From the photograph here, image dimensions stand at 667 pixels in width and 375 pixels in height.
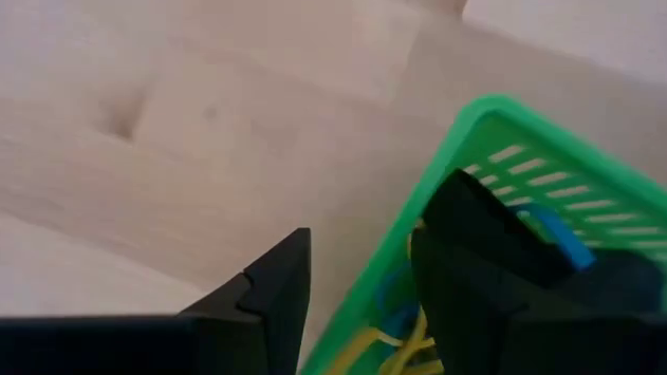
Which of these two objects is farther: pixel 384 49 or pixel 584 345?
pixel 384 49

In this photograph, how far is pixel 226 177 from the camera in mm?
144

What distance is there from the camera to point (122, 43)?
14.7cm

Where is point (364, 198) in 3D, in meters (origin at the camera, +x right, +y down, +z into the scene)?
(0.013, 0.004, 0.142)

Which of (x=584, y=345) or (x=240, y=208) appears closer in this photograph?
(x=584, y=345)

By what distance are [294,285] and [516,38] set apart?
0.137 meters

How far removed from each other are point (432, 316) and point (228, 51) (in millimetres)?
129

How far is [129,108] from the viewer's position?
0.146 m

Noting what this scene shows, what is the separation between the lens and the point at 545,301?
0.062 meters

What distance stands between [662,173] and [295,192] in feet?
0.496

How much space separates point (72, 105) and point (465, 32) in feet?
0.563

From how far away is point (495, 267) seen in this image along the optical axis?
77 millimetres

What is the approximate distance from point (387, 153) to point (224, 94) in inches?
2.89

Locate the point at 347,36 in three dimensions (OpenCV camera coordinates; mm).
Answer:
(6, -64, 145)

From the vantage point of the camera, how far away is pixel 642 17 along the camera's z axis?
14.2 centimetres

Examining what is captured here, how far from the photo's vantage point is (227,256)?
0.143m

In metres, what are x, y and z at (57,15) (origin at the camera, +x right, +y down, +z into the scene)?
(-0.121, -0.075, 0.149)

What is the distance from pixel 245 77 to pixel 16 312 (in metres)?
0.139

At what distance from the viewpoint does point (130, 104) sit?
14.6 cm

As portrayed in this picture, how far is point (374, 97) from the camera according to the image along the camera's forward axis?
144mm
